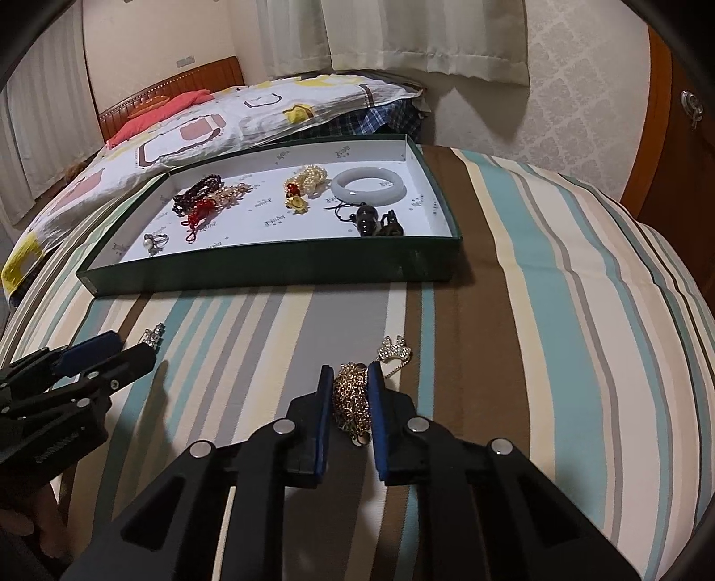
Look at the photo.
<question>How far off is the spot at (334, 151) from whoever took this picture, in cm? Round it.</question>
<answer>29cm.</answer>
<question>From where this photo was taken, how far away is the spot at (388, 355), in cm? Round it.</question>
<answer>14cm.</answer>
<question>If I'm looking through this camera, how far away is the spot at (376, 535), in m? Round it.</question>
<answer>0.08m.</answer>
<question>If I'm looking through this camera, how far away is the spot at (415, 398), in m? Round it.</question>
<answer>0.12m.</answer>
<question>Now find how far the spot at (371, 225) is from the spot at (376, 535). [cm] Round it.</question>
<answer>19cm.</answer>
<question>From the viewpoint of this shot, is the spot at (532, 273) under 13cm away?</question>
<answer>No.</answer>
